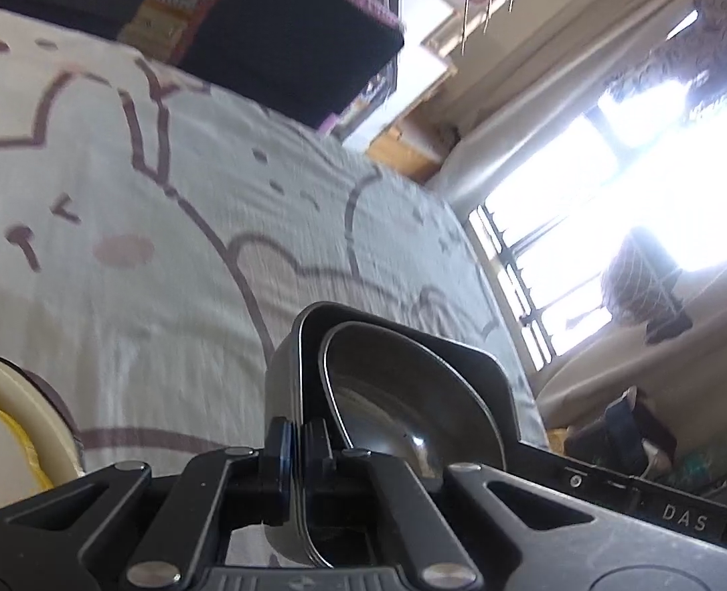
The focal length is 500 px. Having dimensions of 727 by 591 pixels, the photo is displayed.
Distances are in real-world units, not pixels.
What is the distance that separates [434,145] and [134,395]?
297.1 cm

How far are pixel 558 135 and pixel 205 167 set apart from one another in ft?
9.182

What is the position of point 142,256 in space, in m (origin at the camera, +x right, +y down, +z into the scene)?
(-0.163, -0.030, 0.345)

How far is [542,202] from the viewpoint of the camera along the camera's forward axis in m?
2.942

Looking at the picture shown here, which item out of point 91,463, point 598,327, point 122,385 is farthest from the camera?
point 598,327

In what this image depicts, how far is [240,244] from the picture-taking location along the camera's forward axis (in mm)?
430

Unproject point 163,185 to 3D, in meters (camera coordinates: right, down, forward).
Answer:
(-0.170, -0.097, 0.400)

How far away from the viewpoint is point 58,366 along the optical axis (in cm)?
25.5

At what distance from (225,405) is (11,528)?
0.280 m

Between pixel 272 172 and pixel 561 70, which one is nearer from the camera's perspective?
pixel 272 172

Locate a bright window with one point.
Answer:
(669,179)

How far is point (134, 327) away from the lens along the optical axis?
12.20 inches

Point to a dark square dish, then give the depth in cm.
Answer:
(464,360), 24.8 cm

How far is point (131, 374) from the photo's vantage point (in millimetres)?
290

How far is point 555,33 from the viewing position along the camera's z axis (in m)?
2.742

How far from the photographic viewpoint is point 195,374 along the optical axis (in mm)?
326

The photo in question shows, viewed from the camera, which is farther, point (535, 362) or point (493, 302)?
point (535, 362)

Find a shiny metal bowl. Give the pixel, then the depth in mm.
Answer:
[401,400], 226 mm

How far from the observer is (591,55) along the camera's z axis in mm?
2482

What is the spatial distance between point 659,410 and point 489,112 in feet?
6.662
